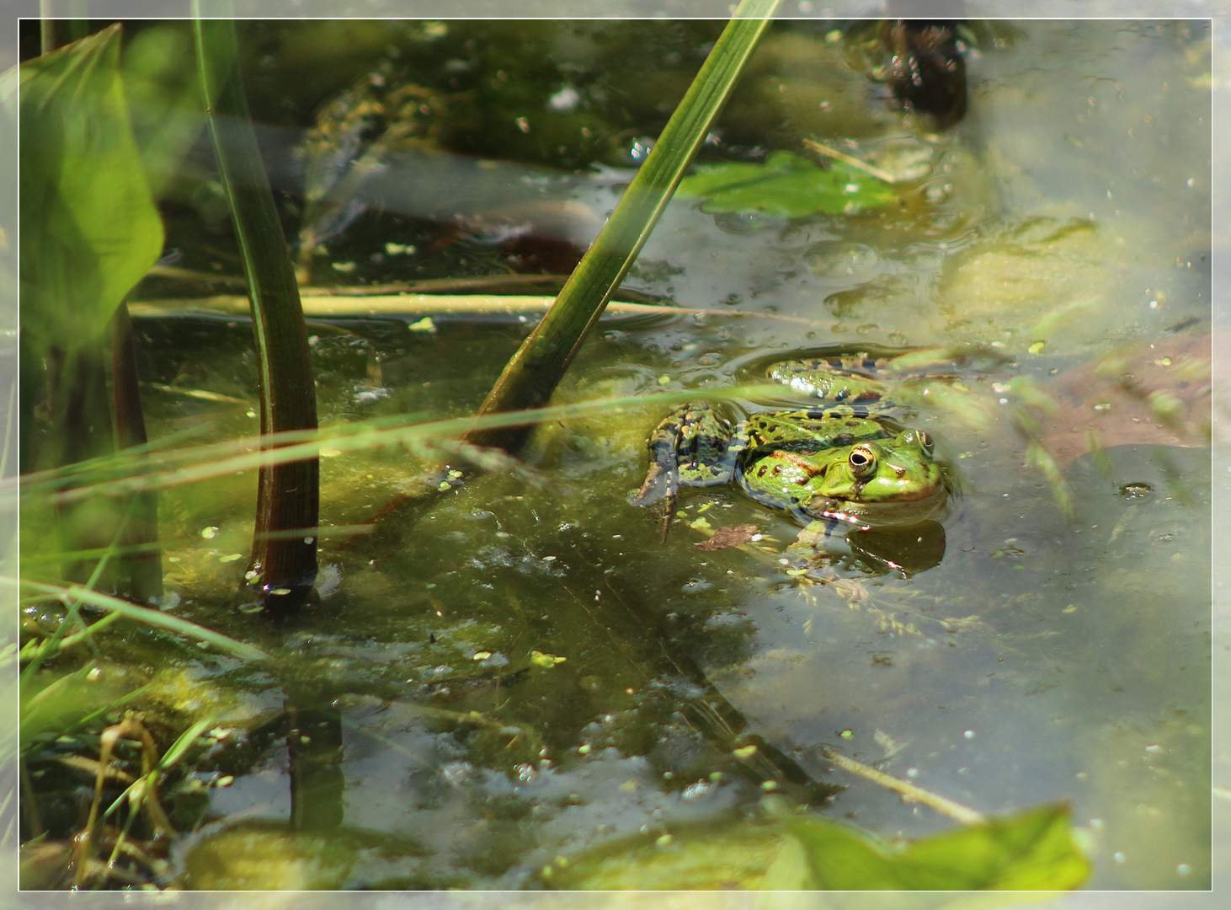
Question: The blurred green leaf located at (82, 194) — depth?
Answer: Roughly 26.0 cm

